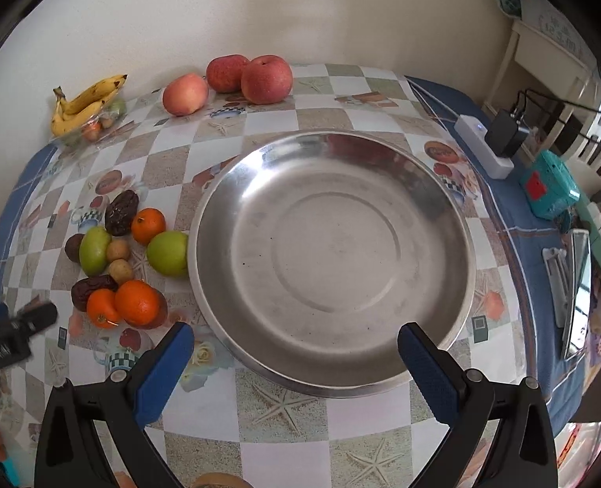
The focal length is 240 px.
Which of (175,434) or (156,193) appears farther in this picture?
(156,193)

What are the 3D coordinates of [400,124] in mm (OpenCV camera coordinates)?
(138, -167, 285)

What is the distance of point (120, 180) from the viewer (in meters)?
0.254

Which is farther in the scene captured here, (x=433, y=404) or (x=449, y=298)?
(x=449, y=298)

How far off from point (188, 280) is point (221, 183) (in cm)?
9.0

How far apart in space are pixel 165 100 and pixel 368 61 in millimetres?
399

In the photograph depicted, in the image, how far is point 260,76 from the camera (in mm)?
271

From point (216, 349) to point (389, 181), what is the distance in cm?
22.7

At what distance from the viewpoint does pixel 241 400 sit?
0.151 metres

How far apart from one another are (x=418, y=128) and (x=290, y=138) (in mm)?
193

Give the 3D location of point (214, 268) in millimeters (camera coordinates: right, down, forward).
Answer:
(-67, 19, 179)

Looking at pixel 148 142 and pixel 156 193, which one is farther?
pixel 148 142

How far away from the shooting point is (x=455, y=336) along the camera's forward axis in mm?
141

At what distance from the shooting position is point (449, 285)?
177 mm

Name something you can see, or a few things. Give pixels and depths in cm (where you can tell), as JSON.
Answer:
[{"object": "teal box", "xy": [549, 189]}, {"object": "white power strip", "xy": [482, 146], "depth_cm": 26.5}, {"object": "wide steel plate", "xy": [449, 237], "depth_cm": 19.4}]

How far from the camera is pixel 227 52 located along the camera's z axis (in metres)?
0.355

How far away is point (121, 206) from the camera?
0.658ft

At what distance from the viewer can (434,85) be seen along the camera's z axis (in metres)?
0.397
